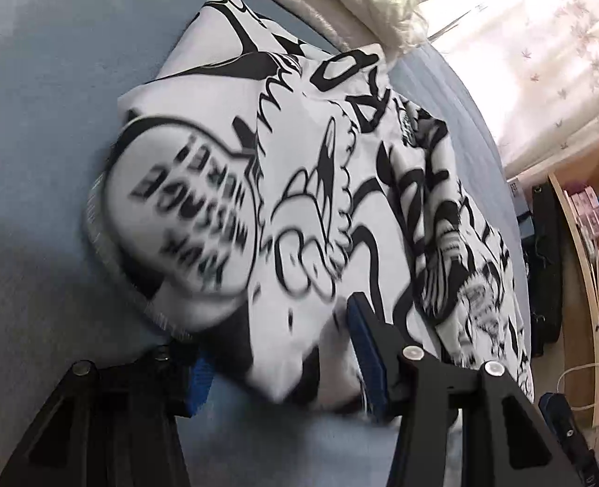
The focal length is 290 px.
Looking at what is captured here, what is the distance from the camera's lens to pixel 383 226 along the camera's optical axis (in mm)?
205

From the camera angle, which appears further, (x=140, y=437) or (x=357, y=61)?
(x=357, y=61)

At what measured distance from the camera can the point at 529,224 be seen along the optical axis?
1283mm

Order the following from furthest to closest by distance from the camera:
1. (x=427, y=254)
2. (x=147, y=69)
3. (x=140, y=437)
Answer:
(x=427, y=254), (x=147, y=69), (x=140, y=437)

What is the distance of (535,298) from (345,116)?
1.508 m

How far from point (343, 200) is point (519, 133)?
1.783m

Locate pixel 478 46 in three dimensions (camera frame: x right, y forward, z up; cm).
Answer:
(97.2, 104.9, 102.4)

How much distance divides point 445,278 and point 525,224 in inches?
64.38

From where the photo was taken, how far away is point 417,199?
0.230 m

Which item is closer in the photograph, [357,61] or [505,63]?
[357,61]

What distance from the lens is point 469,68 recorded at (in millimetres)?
1165

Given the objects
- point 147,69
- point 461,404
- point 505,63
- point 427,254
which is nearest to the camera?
point 461,404

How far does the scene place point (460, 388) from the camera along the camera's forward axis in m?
0.065

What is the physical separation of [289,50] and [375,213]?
16.0cm

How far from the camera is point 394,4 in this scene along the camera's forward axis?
27.6 centimetres

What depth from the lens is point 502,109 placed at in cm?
122.3

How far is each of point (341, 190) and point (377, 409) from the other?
0.445 ft

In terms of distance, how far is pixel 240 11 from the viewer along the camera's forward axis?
169mm

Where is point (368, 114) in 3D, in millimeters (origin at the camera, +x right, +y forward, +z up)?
(64, 241, 117)

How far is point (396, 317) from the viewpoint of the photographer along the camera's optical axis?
18.4 centimetres

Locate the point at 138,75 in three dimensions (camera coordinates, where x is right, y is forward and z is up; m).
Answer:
(-0.107, 0.146, 0.110)

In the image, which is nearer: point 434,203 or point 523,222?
point 434,203
